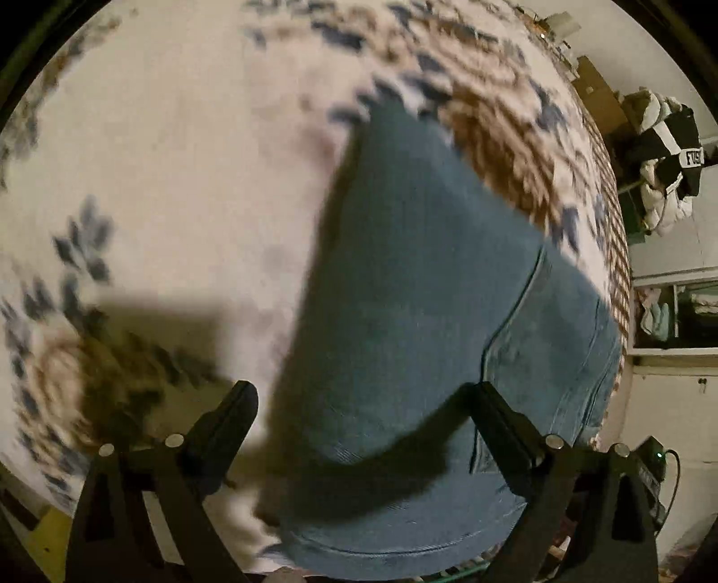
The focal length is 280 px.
is the spot at (254, 525) closer than 4 inches to the camera
A) Yes
B) No
B) No
how far between the spot at (348, 376) and the spot at (199, 404)
A) 2 inches
B) 3 inches
B) 3 inches
What's the depth to the spot at (286, 454)?
A) 9 inches
B) 5 inches
B) 5 inches
